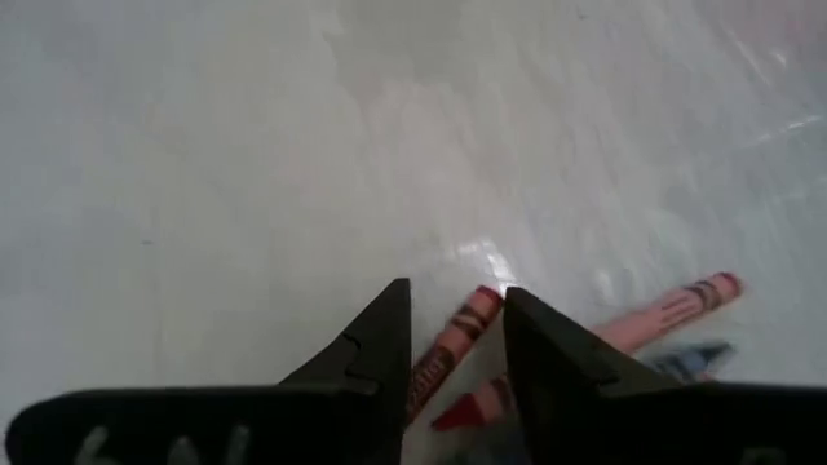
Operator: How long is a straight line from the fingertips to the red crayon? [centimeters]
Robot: around 1.2 cm
